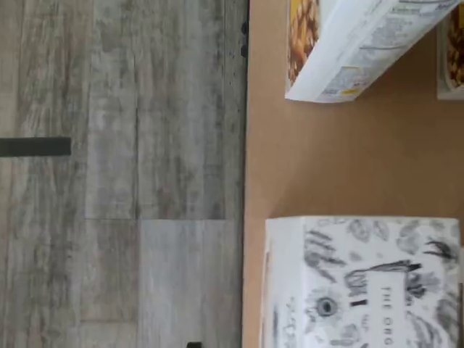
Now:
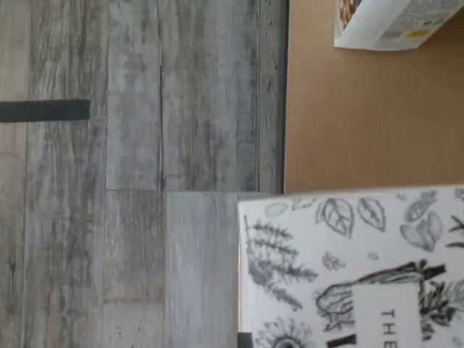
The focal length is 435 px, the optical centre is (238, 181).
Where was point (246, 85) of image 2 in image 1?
[213, 126]
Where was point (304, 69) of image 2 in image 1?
[260, 116]
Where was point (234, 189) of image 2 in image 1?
[202, 217]
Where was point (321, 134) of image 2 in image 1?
[275, 171]
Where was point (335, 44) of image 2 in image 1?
[285, 96]
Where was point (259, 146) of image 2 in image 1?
[224, 179]
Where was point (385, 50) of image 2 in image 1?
[327, 102]
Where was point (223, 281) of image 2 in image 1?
[192, 301]
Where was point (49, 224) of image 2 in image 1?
[31, 250]
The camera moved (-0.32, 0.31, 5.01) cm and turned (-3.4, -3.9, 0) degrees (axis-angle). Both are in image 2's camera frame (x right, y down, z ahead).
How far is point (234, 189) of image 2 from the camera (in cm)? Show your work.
Same point in image 1: (202, 217)
Lens distortion: small
Corrected for the turn = (202, 217) rotated by (3.4, 3.9, 0) degrees = (232, 191)
Parallax in x = 232 - 234 = -2 px, too small to triangulate
Estimated depth: about 38.2 cm
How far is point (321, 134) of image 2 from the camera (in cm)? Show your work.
Same point in image 1: (275, 171)
Lens distortion: small
Corrected for the turn = (275, 171) rotated by (3.4, 3.9, 0) degrees = (305, 145)
Parallax in x = 305 - 321 = -16 px
Pixels from centre = 305 - 238 = 67 px
Depth = (focal length * move right - pixels from centre * move ahead) / parallax = (435 * (-0.32) - 67 * 5.01) / (-16) = (-139.2 - 335.67) / (-16) = -474.87 / (-16) = 29.7 cm
